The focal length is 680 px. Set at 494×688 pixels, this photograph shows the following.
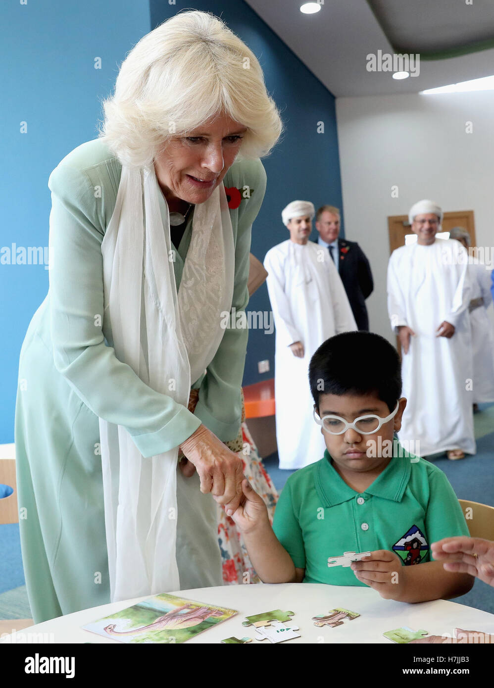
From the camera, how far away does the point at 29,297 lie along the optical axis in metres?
3.95

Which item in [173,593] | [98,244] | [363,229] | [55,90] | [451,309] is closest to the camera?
[173,593]

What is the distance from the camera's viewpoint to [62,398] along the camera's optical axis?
133 cm

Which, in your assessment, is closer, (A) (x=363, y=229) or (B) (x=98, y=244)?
(B) (x=98, y=244)

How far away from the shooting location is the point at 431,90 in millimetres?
8727

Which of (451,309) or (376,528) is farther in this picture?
(451,309)

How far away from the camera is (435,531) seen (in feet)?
3.93

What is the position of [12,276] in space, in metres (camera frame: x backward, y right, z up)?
(-3.95, -1.36, 0.39)

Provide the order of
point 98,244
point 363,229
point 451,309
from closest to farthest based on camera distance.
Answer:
1. point 98,244
2. point 451,309
3. point 363,229

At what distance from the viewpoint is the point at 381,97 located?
8844mm

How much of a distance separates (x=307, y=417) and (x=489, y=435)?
78.6 inches

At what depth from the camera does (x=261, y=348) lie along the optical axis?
566 centimetres

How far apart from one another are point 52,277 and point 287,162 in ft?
16.9

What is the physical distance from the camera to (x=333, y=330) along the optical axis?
500 centimetres

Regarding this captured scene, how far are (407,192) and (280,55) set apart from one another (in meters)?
3.33

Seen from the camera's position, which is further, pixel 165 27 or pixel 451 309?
pixel 451 309

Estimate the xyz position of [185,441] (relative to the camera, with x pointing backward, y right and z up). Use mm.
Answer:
(-1202, -108, -172)

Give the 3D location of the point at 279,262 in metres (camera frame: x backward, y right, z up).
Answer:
(-4.98, 0.24, 0.60)

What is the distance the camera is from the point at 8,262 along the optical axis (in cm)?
397

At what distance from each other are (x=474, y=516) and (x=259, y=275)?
1.69 metres

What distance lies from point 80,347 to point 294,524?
1.68 ft

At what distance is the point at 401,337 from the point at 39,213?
2.74m

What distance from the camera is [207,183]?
3.96ft
